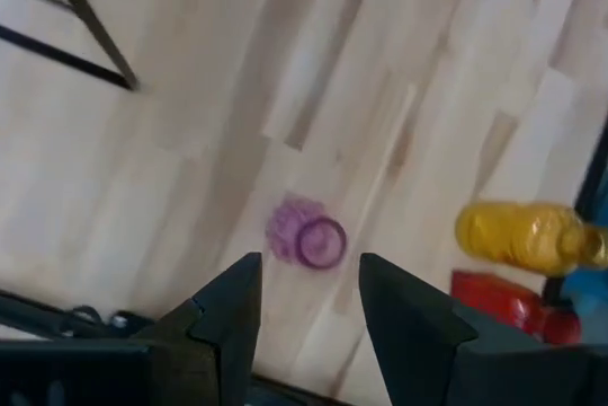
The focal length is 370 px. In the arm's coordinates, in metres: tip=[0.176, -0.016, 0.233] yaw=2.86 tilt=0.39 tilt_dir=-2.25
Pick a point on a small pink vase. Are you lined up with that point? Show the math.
Small pink vase: at (304, 235)
Where the gripper would land: (253, 228)
Gap right in the picture ≈ 0.050 m
Gap up in the picture ≈ -0.006 m
Picture right, in the arm's axes = (cos(yaw), sin(yaw)) = (cos(2.86), sin(2.86)) = (-0.961, 0.278)
Picture up, in the arm's axes = (-sin(yaw), cos(yaw)) = (-0.278, -0.961)
Move = gap right × picture right + gap up × picture up = 0.050 × (-0.961, 0.278) + (-0.006) × (-0.278, -0.961) = (-0.046, 0.020) m
New position = tip + move = (0.176, -0.016) + (-0.046, 0.020) = (0.130, 0.004) m
Distance to move = √((-0.046)² + 0.020²) = 0.050 m
Lined up (within 0.02 m)? 0.050 ≥ 0.02, so no
